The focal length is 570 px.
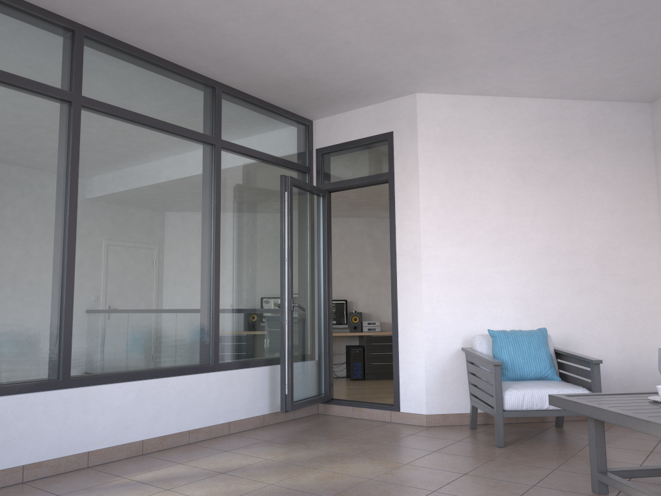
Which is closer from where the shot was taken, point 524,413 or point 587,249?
point 524,413

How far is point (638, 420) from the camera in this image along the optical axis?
251 centimetres

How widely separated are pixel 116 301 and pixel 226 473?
1.38 m

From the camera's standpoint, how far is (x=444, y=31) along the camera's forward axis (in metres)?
4.02

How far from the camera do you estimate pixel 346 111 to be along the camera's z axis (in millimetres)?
5565

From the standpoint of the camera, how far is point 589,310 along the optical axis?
16.8ft

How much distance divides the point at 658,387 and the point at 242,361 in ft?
10.1

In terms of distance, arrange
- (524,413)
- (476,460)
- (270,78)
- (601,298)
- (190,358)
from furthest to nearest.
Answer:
(601,298) > (270,78) > (190,358) > (524,413) > (476,460)

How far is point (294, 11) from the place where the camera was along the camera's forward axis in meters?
3.72

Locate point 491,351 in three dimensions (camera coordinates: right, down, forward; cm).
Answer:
(131, 84, 466)

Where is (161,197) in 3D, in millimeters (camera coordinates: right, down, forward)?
(-1267, -380, 4297)

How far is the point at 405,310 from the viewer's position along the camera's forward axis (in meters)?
5.00

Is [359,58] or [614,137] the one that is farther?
[614,137]

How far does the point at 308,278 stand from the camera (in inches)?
207

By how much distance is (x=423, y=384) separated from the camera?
4.83 m

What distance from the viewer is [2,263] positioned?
3.36 metres

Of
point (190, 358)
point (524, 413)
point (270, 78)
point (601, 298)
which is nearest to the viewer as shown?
point (524, 413)

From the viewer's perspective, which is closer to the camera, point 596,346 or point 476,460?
point 476,460

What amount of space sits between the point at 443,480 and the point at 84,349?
2.38 metres

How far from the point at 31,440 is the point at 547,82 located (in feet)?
15.4

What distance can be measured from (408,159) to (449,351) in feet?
5.62

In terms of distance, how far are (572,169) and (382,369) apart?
485 centimetres

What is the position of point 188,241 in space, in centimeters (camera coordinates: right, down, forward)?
(-111, -5, 447)
